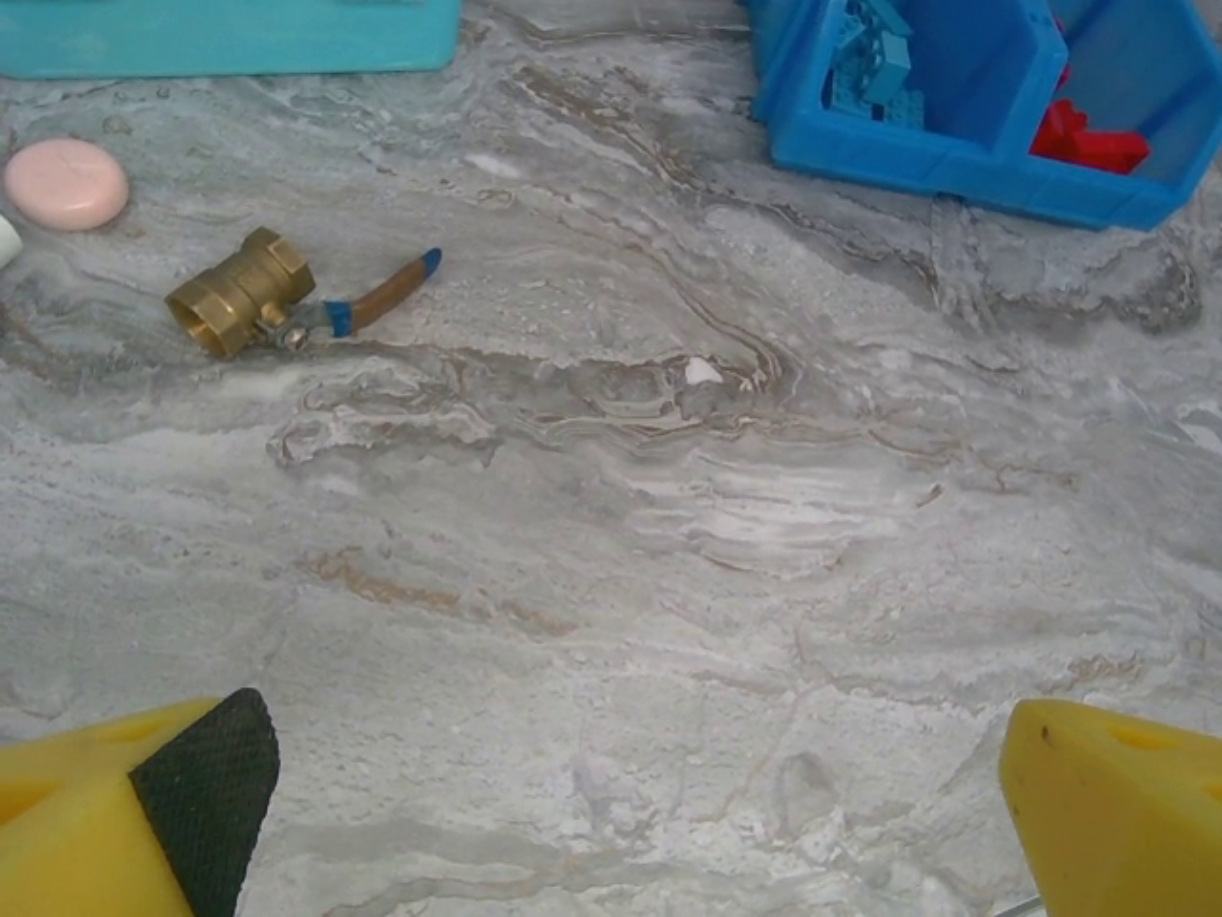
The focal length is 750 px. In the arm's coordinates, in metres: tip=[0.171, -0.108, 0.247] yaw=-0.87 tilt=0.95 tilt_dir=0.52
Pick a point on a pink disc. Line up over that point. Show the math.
Pink disc: at (65, 182)
Spot straight below the gripper: (482, 815)
Error right in the image ≈ -0.223 m
Error up in the image ≈ 0.268 m
Image right, in the arm's axes = (cos(yaw), sin(yaw)) = (cos(-0.87), sin(-0.87)) = (0.645, -0.764)
Image up, in the arm's axes = (-sin(yaw), cos(yaw)) = (0.764, 0.645)
Move = error right · image right + error up · image up = -0.223 · (0.645, -0.764) + 0.268 · (0.764, 0.645) = (0.061, 0.343) m
Goal = tip + move = (0.171, -0.108) + (0.061, 0.343) = (0.232, 0.235) m
Distance to move = √(0.061² + 0.343²) = 0.348 m
Lined up already (within 0.02 m)? 0.348 ≥ 0.02, so no
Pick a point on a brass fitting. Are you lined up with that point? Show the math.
Brass fitting: at (235, 304)
Spot straight below the gripper: (482, 815)
Error right in the image ≈ -0.131 m
Error up in the image ≈ 0.203 m
Image right, in the arm's axes = (cos(yaw), sin(yaw)) = (cos(-0.87), sin(-0.87)) = (0.645, -0.764)
Image up, in the arm's axes = (-sin(yaw), cos(yaw)) = (0.764, 0.645)
Move = error right · image right + error up · image up = -0.131 · (0.645, -0.764) + 0.203 · (0.764, 0.645) = (0.071, 0.231) m
Goal = tip + move = (0.171, -0.108) + (0.071, 0.231) = (0.242, 0.123) m
Distance to move = √(0.071² + 0.231²) = 0.242 m
Lined up (within 0.02 m)? 0.242 ≥ 0.02, so no
